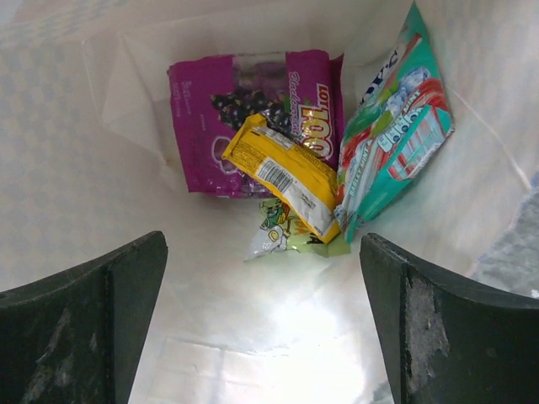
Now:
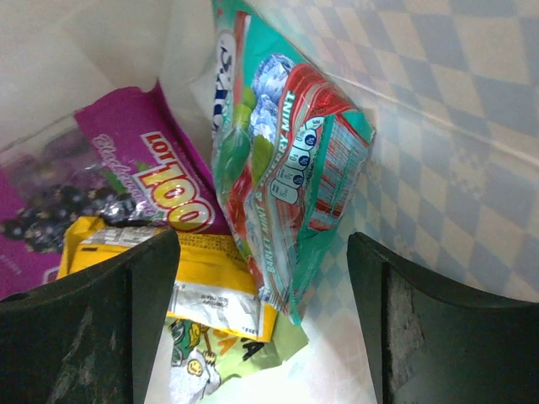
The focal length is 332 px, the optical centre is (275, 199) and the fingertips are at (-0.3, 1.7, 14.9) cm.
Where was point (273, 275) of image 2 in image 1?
[350, 197]
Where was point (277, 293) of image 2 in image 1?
[346, 212]
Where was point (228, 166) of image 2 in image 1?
[359, 123]
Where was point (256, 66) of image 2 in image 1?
[408, 69]
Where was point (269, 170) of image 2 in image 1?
[383, 130]
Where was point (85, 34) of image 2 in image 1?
[314, 9]
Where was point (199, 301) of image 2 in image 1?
[299, 196]
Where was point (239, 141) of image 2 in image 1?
[374, 111]
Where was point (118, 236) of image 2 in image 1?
[273, 135]
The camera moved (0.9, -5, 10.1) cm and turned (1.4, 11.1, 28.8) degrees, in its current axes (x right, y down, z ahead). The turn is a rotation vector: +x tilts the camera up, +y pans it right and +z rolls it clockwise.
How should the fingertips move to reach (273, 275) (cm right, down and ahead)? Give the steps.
Match in image 1: (350, 197)
Lens distortion: small
Without the rotation = (350, 197) rotated by (-1.4, -11.1, -28.8) degrees = (279, 185)
Shift in y = 185 - 275 = -90 px
Pixels from centre = 185 - 199 = -14 px
Depth = (focal length * move down - pixels from centre * move ahead) / shift = (332 * (-5) - (-14) * 10.1) / (-90) = (-1660 - (-141.4)) / (-90) = -1518.6 / (-90) = 16.9 cm
Right of the camera = (x - centre x) * depth / focal length = (273 - 275) * 16.9 / 332 = -0.1 cm
Down from the camera = (y - centre y) * depth / focal length = (275 - 199) * 16.9 / 332 = 3.9 cm
Offset = (right, down, depth) - fingertips = (-0.1, 3.9, 16.9) - (-0.3, 1.7, 14.9) = (0.2, 2.2, 2.0) cm
Would the fingertips close on that exact spot? no
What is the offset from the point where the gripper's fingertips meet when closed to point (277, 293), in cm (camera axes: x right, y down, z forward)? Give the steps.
Match in image 1: (346, 212)
Lens distortion: small
Without the rotation = (346, 212) rotated by (-1.4, -11.1, -28.8) degrees = (283, 200)
Shift in y = 200 - 293 = -93 px
Pixels from centre = 200 - 199 = 1 px
Depth = (focal length * move down - pixels from centre * move ahead) / shift = (332 * (-5) - 1 * 10.1) / (-93) = (-1660 - 10.1) / (-93) = -1670.1 / (-93) = 18.0 cm
Right of the camera = (x - centre x) * depth / focal length = (277 - 275) * 18.0 / 332 = 0.1 cm
Down from the camera = (y - centre y) * depth / focal length = (293 - 199) * 18.0 / 332 = 5.1 cm
Offset = (right, down, depth) - fingertips = (0.1, 5.1, 18.0) - (-0.3, 1.7, 14.9) = (0.4, 3.4, 3.1) cm
Would the fingertips close on that exact spot? no
